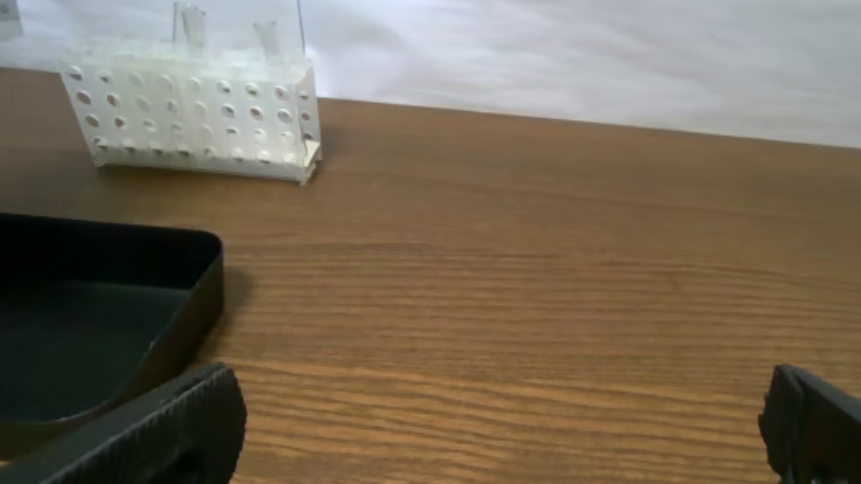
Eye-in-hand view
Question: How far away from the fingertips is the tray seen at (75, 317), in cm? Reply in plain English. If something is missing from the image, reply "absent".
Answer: The fingertips are 33.0 cm from the tray seen at (75, 317).

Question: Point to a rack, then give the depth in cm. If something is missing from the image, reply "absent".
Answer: (194, 111), 42.7 cm

